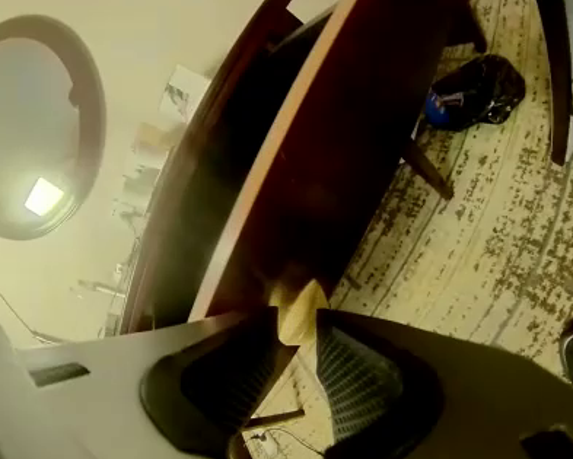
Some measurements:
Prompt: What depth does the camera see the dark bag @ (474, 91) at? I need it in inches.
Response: 22.3

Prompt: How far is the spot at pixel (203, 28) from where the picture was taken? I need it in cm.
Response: 54.4

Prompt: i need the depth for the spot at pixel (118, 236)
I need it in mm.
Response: 751

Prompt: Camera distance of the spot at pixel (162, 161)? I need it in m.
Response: 0.607

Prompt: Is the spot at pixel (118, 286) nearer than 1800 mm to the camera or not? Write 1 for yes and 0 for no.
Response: 1

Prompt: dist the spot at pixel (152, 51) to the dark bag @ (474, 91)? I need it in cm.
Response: 117.0

